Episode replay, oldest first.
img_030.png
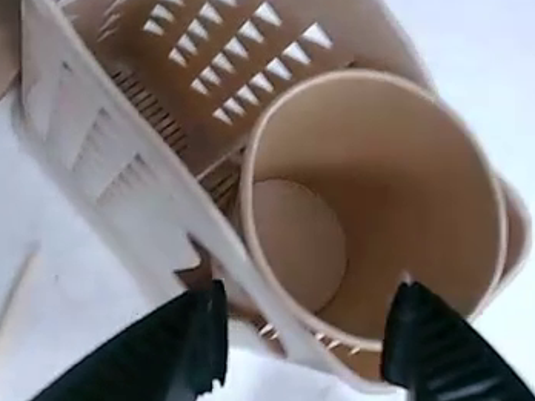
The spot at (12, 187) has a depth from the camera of 30.0 centimeters.
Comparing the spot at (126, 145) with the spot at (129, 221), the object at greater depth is the spot at (129, 221).
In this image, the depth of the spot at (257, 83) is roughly 26.2 centimeters.
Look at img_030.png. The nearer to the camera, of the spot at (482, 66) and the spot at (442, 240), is the spot at (442, 240).
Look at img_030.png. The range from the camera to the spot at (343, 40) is 21.5 centimeters.
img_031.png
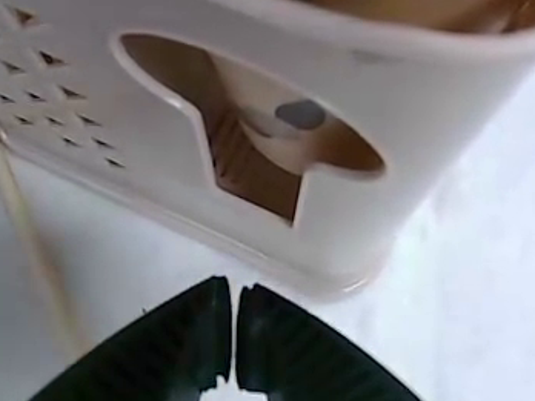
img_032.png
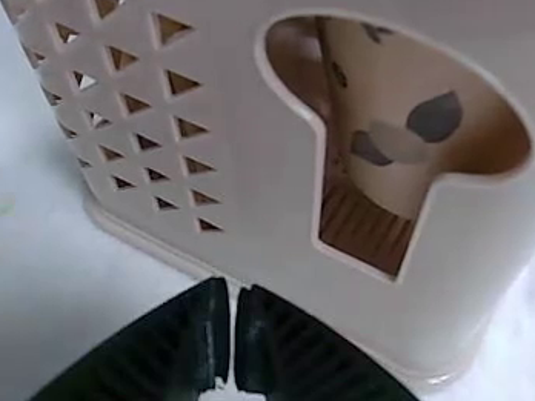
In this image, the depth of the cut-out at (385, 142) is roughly 13.9 centimeters.
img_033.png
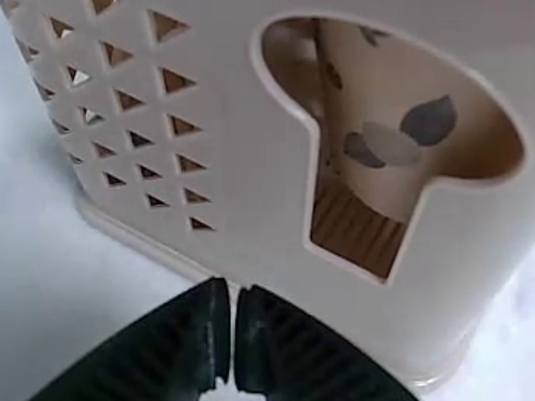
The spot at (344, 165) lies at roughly 15.6 centimeters from the camera.
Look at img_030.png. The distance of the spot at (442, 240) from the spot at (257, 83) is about 9.5 centimeters.
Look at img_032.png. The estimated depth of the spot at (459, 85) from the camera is 11.3 centimeters.
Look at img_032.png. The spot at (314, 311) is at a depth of 20.8 centimeters.
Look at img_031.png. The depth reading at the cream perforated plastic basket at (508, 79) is 8.3 centimeters.
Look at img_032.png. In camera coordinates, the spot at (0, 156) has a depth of 25.9 centimeters.
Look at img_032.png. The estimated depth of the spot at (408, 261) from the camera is 15.8 centimeters.
